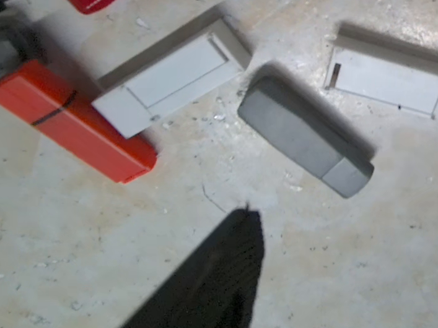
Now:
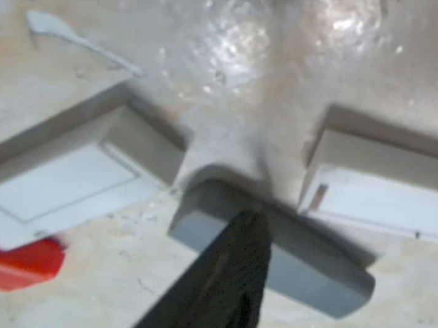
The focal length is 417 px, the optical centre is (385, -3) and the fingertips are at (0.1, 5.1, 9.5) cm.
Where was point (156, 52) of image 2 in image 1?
out of view
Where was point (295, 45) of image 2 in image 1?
out of view
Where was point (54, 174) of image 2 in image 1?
[173, 63]
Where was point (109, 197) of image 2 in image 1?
[205, 81]
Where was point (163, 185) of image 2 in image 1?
[239, 74]
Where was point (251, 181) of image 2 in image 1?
[292, 74]
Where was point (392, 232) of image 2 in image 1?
[382, 105]
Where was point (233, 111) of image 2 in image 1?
[284, 21]
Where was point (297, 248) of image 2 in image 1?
[319, 126]
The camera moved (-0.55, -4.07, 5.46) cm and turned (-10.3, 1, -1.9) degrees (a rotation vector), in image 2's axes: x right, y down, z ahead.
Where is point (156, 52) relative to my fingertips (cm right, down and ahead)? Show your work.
In image 1: out of view, so can't triangulate
Depth ≈ 7.7 cm
Right of the camera = (x − centre x) × depth / focal length = (156 − 385) × 7.7 / 417 = -4.2 cm
Down from the camera = (y − centre y) × depth / focal length = (52 − (-3)) × 7.7 / 417 = 1.0 cm
Offset = (right, down, depth) − fingertips = (-4.2, 1.0, 7.7) − (0.1, 5.1, 9.5) = (-4.3, -4.1, -1.8) cm
Is that point where the fingertips would close? no
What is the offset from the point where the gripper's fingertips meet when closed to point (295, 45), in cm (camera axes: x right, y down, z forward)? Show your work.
In image 1: out of view, so can't triangulate
Depth ≈ 7.6 cm
Right of the camera = (x − centre x) × depth / focal length = (295 − 385) × 7.6 / 417 = -1.6 cm
Down from the camera = (y − centre y) × depth / focal length = (45 − (-3)) × 7.6 / 417 = 0.9 cm
Offset = (right, down, depth) − fingertips = (-1.6, 0.9, 7.6) − (0.1, 5.1, 9.5) = (-1.7, -4.2, -1.9) cm
Is that point where the fingertips would close? no
